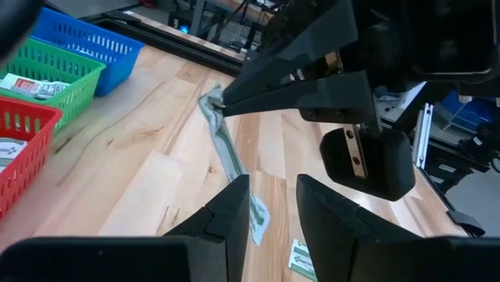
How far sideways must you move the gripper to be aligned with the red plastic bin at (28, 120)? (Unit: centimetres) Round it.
I'd say 20 cm to the left.
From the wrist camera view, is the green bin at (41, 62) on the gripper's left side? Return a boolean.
True
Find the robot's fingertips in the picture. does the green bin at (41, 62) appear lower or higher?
In the picture, the green bin at (41, 62) appears higher than the robot's fingertips.
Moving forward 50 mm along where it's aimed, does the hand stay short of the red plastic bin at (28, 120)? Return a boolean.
True
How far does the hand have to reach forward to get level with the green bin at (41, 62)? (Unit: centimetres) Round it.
Estimated 22 cm.
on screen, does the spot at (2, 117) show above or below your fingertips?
In the picture, the spot at (2, 117) is above the fingertips.
